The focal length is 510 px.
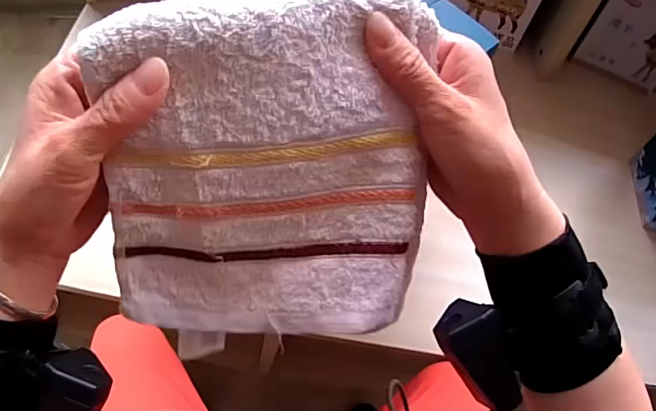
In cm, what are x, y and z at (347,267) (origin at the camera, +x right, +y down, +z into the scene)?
(1.0, 3.1, 26.0)

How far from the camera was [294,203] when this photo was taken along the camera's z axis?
0.25 metres

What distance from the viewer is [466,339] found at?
26.6cm

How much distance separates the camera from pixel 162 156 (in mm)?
214

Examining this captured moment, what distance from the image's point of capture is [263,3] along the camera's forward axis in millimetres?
207

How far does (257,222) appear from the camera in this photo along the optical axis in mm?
247

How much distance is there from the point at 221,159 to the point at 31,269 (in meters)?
0.10

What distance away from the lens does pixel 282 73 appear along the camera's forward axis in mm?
218

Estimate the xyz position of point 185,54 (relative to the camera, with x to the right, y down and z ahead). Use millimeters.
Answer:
(-56, -63, 198)

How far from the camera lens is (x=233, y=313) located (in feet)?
0.87

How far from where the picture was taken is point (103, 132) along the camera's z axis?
189mm

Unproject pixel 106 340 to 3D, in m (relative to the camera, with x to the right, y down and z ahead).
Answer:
(-0.282, 0.171, 0.594)

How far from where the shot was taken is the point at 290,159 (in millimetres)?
236
